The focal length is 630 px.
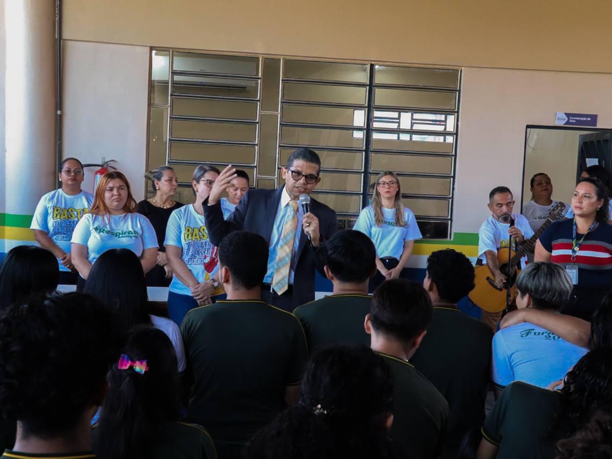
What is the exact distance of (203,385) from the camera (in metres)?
2.32

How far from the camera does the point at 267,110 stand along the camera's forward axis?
6.34 metres

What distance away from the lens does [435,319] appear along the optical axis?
2632 millimetres

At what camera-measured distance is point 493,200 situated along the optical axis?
615 cm

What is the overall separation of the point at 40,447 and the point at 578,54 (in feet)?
21.7

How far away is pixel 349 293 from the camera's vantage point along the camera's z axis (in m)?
2.76

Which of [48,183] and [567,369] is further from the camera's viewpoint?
[48,183]

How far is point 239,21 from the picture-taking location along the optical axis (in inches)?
241

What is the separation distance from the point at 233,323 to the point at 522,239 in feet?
14.1

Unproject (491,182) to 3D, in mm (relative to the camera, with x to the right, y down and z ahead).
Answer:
(1926, -486, 6510)

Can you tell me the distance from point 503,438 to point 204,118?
16.1ft

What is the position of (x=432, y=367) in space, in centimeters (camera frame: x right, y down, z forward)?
(51, 56, 253)

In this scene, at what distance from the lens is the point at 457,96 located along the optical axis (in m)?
6.49

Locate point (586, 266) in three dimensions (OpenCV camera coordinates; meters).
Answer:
(1.79, 0.23, 4.00)

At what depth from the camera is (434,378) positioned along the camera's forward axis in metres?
2.53

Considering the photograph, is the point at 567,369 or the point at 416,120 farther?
the point at 416,120

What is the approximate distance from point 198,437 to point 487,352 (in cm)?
141

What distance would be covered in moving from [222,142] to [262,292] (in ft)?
9.32

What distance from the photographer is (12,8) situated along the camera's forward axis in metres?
5.71

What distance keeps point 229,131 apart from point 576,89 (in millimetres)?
3617

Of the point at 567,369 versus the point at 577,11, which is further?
the point at 577,11
